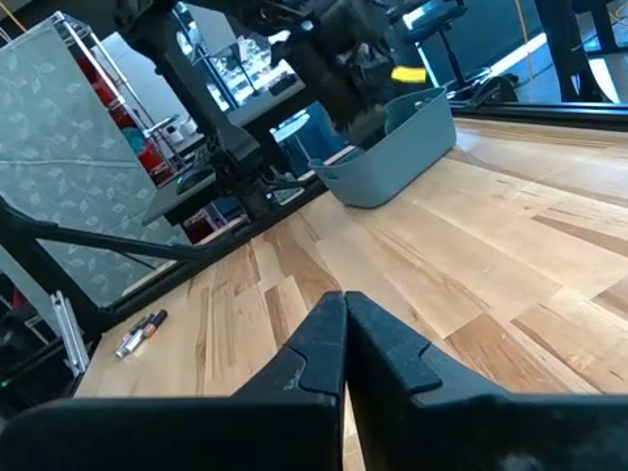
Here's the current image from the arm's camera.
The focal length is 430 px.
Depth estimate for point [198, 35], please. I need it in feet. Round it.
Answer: ~10ft
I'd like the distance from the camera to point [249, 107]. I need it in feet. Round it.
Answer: ~4ft
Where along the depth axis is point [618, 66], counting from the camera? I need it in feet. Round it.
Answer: ~8ft
